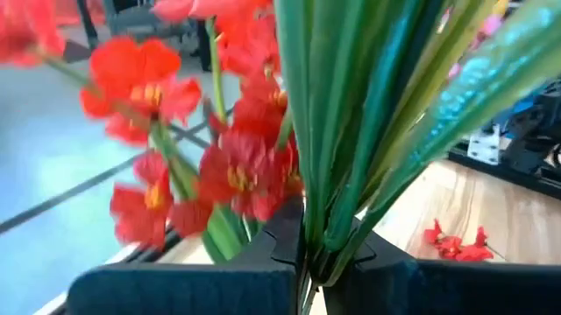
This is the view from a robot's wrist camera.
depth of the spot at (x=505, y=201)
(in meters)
about 0.46 m
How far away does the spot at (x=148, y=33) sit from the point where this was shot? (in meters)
about 3.27 m
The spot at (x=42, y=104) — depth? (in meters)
about 2.42 m
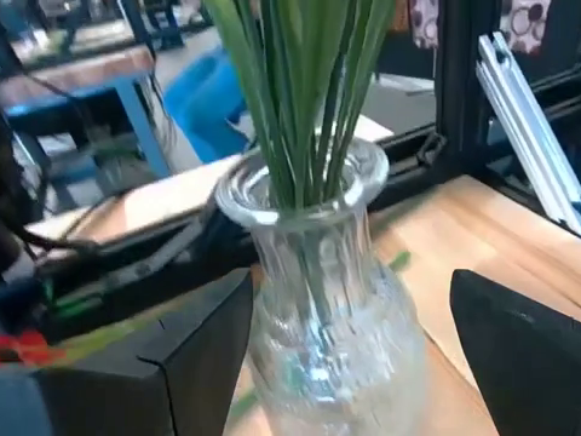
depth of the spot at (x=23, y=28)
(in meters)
about 1.33 m
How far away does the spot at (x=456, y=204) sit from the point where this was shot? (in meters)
about 0.30 m
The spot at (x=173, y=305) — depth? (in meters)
about 0.27 m
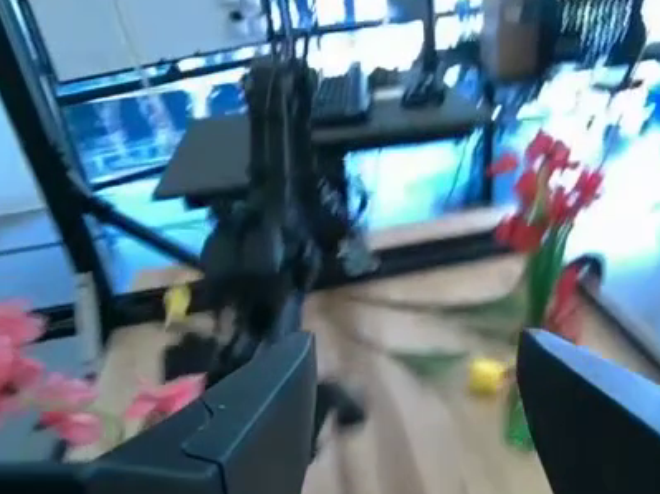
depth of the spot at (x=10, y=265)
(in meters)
about 3.10 m
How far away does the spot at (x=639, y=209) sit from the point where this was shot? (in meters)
about 2.77 m
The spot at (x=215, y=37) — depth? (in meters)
about 3.19 m
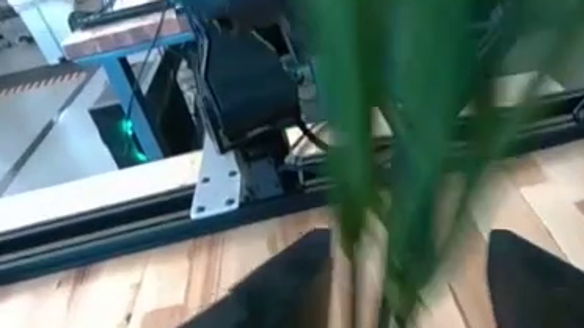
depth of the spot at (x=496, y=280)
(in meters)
about 0.09 m
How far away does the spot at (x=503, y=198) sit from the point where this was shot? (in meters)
about 0.45 m
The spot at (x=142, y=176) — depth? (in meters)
about 0.66 m
